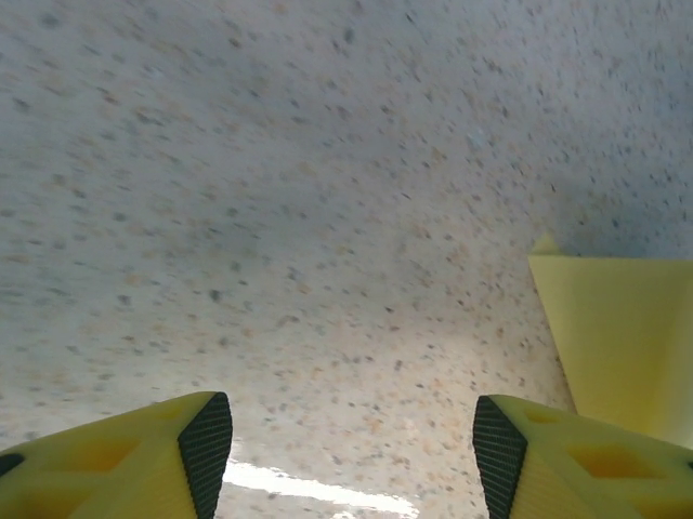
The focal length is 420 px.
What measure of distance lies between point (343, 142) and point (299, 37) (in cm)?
4.0

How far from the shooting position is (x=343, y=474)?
157 mm

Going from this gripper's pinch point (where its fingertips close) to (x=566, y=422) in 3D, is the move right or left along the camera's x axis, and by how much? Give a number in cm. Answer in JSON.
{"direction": "right", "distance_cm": 3.7}

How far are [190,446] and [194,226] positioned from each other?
3.31 inches

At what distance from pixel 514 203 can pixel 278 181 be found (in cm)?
9.9

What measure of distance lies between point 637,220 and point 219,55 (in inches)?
7.70

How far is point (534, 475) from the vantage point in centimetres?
6.5

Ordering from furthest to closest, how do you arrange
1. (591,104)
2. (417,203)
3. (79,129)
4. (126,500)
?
1. (591,104)
2. (417,203)
3. (79,129)
4. (126,500)

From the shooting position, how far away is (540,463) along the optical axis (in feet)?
0.204

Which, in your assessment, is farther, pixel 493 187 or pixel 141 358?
pixel 493 187

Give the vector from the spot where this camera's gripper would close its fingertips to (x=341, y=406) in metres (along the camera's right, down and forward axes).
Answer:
(-0.003, 0.020, 0.063)

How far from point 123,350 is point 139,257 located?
0.030 m

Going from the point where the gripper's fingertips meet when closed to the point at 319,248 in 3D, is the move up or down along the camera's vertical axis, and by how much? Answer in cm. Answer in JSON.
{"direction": "up", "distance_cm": 3.8}

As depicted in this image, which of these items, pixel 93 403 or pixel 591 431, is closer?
pixel 591 431

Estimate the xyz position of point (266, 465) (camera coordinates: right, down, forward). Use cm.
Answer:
(-2.8, 7.3, 14.8)

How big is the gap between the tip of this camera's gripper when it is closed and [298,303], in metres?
0.063

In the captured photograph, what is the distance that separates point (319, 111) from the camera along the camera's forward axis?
15.2cm

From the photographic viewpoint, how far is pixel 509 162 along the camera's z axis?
176 mm

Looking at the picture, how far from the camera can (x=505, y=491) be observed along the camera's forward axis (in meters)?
0.076

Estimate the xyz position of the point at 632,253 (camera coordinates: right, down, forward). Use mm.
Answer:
(135, -3, 197)

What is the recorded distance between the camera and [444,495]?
17.0 cm

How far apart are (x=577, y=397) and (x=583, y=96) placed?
134 mm

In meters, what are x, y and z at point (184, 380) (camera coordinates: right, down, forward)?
(-0.054, 0.040, 0.140)

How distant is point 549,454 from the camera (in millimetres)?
63

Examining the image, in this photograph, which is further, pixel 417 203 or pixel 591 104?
pixel 591 104

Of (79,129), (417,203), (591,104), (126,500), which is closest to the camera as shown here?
(126,500)

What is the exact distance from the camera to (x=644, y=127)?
19.8cm
